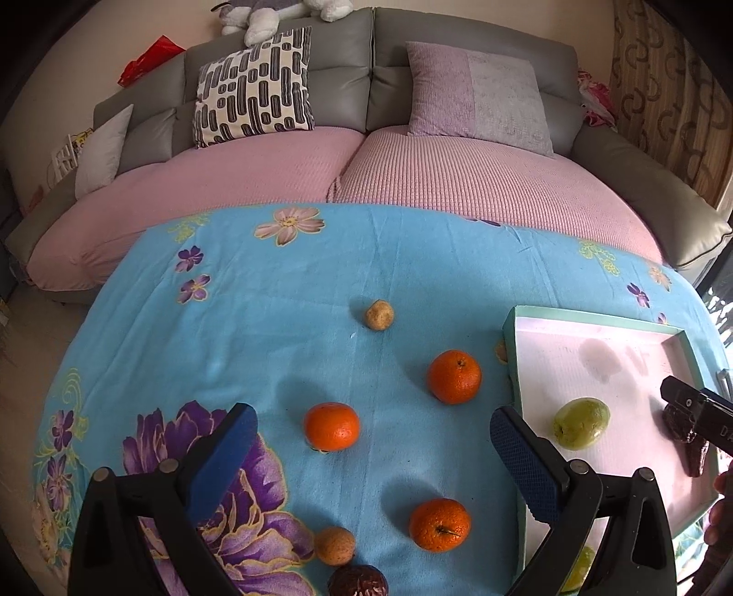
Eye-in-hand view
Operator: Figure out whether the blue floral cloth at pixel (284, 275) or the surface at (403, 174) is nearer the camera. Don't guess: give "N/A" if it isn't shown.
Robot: The blue floral cloth at pixel (284, 275)
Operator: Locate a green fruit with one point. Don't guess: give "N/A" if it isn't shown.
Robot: (581, 423)
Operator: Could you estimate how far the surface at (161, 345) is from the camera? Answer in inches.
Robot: Roughly 8.6 inches
